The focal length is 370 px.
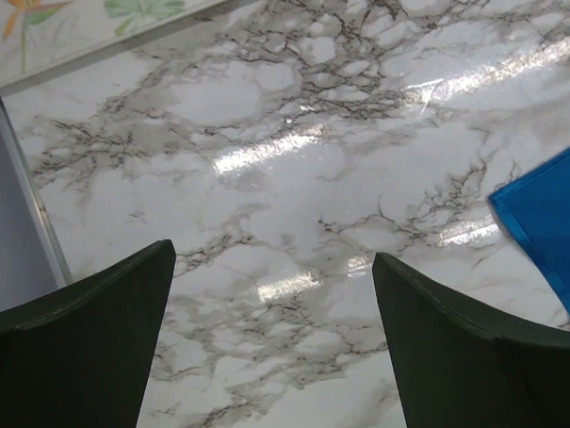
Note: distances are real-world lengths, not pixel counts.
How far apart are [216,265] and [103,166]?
13.9 centimetres

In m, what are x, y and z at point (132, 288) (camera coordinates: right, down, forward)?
(-0.049, 0.024, 0.118)

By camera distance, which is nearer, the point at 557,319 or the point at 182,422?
the point at 557,319

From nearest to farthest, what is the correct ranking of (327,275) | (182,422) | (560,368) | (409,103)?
(560,368) → (409,103) → (327,275) → (182,422)

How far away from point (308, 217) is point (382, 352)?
5.65 inches

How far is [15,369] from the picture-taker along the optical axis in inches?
2.64

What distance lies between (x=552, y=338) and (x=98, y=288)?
104mm

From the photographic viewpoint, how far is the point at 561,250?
1.016ft

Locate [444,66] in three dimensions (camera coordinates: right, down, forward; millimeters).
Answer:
(131, -121, 301)

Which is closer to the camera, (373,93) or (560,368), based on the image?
(560,368)

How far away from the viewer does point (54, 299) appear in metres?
0.09

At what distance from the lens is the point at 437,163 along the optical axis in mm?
312

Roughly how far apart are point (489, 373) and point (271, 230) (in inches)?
10.73

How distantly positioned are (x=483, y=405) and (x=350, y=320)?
27.8 centimetres

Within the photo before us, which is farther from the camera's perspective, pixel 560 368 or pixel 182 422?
pixel 182 422

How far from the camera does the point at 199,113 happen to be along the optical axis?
0.33 m

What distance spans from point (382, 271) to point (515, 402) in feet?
0.24

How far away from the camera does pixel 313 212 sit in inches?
12.92

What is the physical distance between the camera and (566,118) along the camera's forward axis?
298 millimetres

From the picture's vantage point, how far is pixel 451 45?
0.30 meters

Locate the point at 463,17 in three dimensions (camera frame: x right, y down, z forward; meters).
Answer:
(0.144, -0.159, 0.295)

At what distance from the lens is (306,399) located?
13.92 inches

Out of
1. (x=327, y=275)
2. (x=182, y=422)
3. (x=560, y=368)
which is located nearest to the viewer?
(x=560, y=368)
